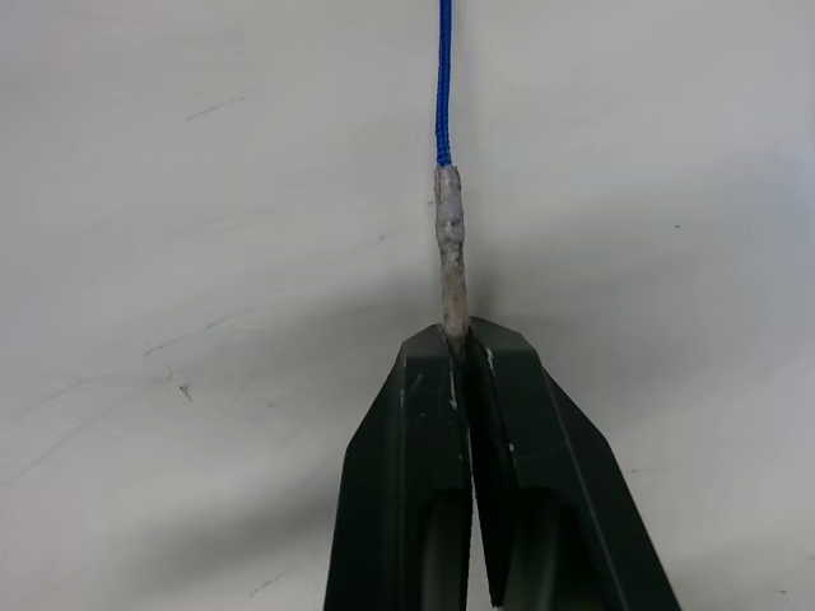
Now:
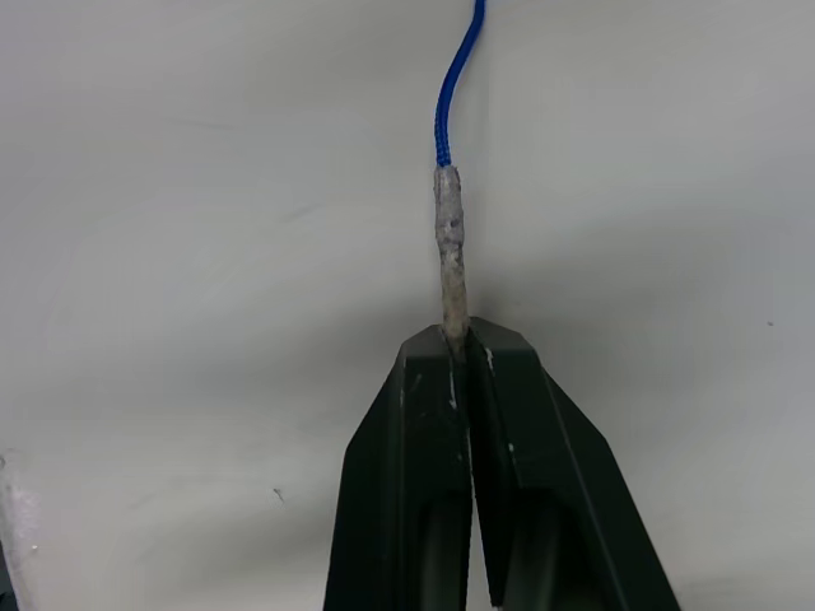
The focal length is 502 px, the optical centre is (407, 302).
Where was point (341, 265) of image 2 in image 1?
[245, 162]
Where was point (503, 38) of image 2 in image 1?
out of view
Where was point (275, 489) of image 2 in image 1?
[178, 391]
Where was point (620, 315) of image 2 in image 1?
[529, 215]
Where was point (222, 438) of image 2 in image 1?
[120, 340]
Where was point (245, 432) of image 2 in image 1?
[145, 334]
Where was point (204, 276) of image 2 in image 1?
[100, 174]
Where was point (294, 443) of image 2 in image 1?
[197, 345]
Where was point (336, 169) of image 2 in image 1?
[240, 65]
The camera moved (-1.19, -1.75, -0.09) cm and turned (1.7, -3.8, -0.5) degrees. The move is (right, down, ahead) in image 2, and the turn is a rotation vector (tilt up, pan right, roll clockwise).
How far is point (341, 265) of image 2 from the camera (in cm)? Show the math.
Same point in image 1: (245, 162)
Lens distortion: small
Corrected for the turn = (245, 162) rotated by (-1.7, 3.8, 0.5) degrees = (283, 179)
Parallax in y = 179 - 265 = -86 px
Pixels from centre = 179 - 302 = -123 px
Depth = (focal length * move down - pixels from centre * move ahead) / parallax = (502 * (-1.75) - (-123) * (-0.09)) / (-86) = (-878.5 - 11.07) / (-86) = -889.57 / (-86) = 10.3 cm
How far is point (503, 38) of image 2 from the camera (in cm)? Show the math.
Same point in image 1: out of view, so can't triangulate
Depth: about 10.7 cm
